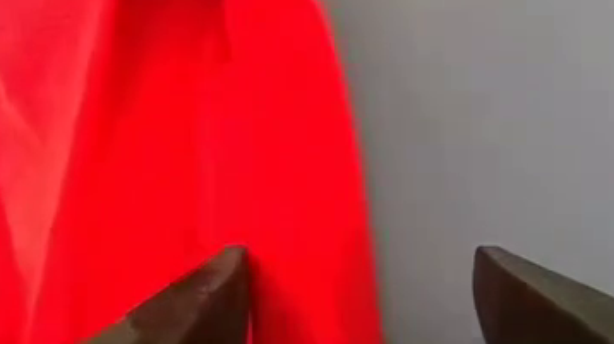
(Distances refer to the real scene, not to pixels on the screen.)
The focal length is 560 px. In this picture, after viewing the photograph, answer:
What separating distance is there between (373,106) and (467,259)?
0.052 m

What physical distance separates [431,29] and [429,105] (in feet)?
0.097

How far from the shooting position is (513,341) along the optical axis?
0.090 meters

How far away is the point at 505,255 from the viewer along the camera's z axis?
0.327ft

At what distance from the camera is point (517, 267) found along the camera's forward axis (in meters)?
0.093

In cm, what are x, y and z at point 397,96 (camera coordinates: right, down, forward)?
(2.5, -2.1, 15.6)

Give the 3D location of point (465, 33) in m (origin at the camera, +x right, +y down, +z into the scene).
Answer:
(0.047, -0.041, 0.165)

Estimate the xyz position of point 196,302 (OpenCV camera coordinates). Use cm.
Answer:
(-1.6, 1.9, 7.9)

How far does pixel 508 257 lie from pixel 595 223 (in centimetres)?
3.8

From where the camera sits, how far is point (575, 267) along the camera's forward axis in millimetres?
118

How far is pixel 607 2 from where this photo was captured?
0.162 m

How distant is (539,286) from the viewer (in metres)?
0.084

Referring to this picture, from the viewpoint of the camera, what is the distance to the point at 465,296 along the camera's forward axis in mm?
122

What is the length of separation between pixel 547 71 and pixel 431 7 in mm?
43

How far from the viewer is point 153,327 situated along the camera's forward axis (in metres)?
0.072

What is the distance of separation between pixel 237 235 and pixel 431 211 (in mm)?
48

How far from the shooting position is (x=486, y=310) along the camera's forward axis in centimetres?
10.2
